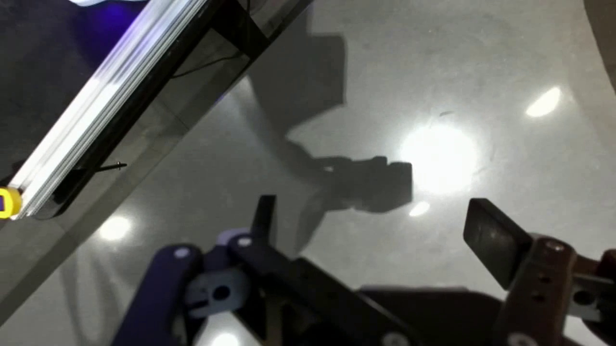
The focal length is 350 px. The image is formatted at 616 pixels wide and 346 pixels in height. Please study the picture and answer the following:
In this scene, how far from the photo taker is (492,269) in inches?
5.47

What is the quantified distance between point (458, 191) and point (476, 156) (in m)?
0.03

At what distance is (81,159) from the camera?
0.35m

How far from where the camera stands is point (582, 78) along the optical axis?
9.39 inches

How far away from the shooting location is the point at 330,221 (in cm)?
26.5

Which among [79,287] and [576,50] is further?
[79,287]

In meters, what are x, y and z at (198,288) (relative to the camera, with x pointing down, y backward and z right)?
(0.033, -0.101, -0.031)

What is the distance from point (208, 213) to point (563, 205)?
25.9 centimetres

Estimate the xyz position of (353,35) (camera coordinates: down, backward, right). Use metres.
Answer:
(-0.096, -0.246, 0.031)

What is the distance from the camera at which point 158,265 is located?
0.333 ft

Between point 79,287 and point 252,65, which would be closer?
point 252,65

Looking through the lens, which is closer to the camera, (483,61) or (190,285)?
(190,285)

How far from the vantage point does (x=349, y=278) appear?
0.887 ft

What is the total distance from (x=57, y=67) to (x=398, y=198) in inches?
13.50

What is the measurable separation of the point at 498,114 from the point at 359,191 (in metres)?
0.11

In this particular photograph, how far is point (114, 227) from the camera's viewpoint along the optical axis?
0.913ft

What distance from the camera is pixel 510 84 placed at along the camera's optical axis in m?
0.24
